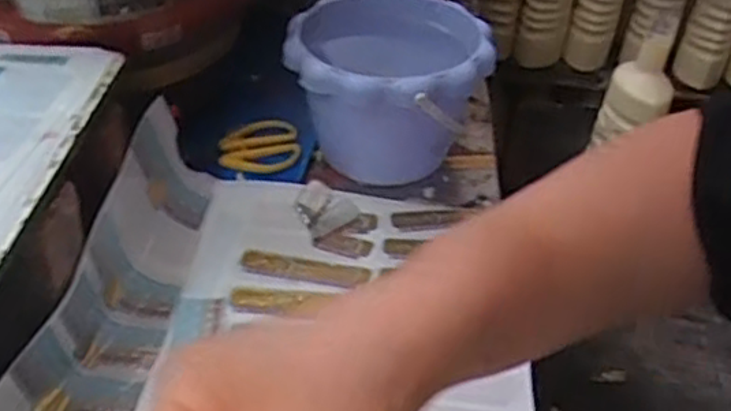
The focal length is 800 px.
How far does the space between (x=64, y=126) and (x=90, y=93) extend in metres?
0.033

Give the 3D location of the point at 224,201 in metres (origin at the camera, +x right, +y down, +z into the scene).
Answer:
(-0.108, -0.003, 0.614)

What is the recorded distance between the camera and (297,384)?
0.253 metres

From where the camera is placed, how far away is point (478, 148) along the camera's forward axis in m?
0.697

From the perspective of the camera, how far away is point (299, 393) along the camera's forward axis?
0.252m

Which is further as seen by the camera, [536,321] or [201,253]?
[201,253]

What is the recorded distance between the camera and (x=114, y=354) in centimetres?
50.7

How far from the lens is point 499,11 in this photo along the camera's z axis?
1327 mm

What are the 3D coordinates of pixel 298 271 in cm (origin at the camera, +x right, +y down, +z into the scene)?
(-4.8, 4.7, 57.3)

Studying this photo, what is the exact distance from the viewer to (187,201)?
0.602 meters

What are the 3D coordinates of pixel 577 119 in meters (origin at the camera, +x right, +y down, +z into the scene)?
(0.347, -0.141, 1.316)

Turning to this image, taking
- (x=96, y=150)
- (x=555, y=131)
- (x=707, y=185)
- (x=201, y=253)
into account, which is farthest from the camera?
(x=555, y=131)

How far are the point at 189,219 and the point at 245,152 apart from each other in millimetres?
85

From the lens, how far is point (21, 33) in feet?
1.742

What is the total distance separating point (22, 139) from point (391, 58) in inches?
13.76

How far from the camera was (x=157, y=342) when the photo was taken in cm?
51.7

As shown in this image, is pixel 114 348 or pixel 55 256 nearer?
pixel 55 256

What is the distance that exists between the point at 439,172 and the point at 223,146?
0.582 ft

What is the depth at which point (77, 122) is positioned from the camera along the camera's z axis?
1.546ft

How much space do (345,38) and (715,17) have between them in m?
0.882

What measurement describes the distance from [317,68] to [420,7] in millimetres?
150

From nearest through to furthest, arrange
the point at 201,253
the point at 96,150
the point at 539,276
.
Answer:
the point at 539,276, the point at 96,150, the point at 201,253
